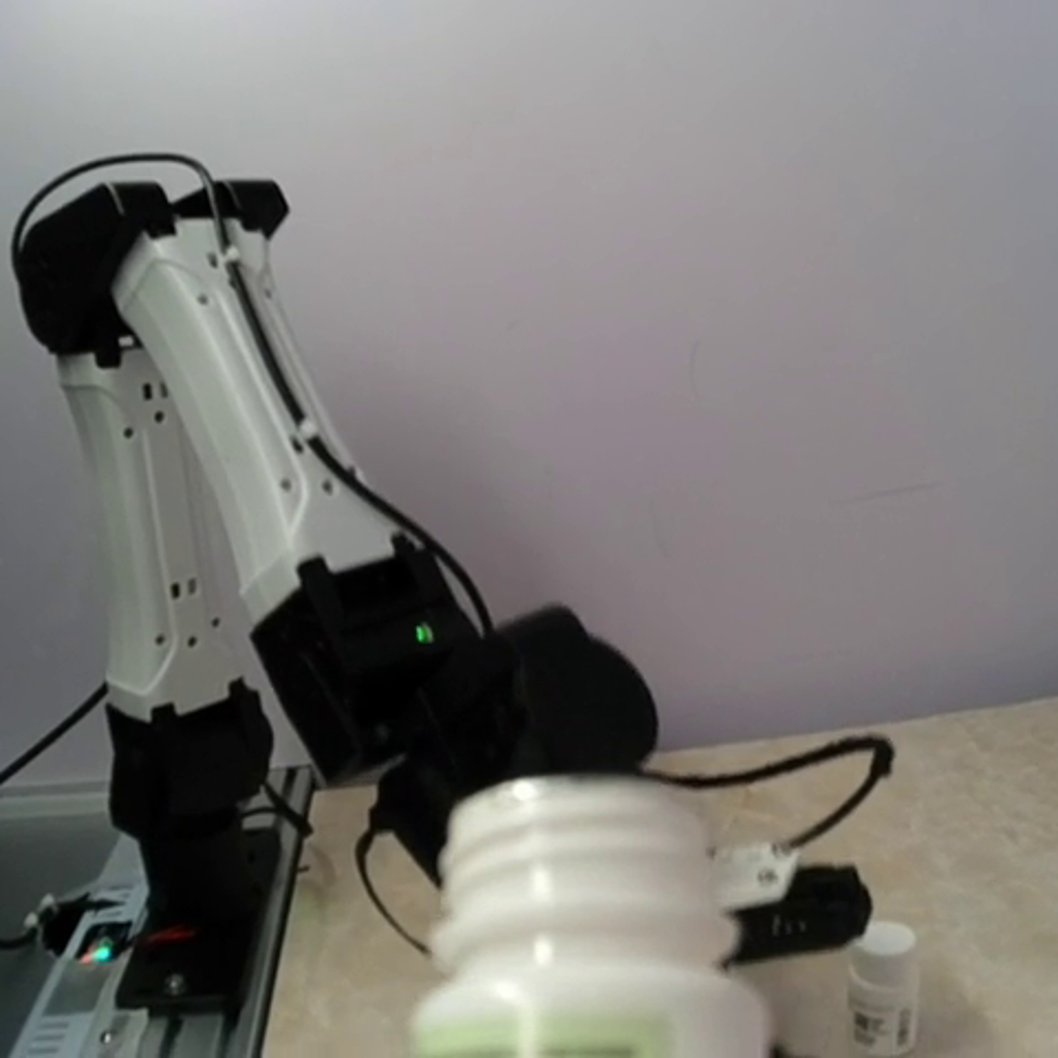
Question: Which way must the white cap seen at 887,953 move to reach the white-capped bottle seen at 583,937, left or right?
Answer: left

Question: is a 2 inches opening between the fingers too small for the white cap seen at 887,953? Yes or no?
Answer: no

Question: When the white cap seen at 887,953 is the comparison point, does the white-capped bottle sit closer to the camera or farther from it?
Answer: closer

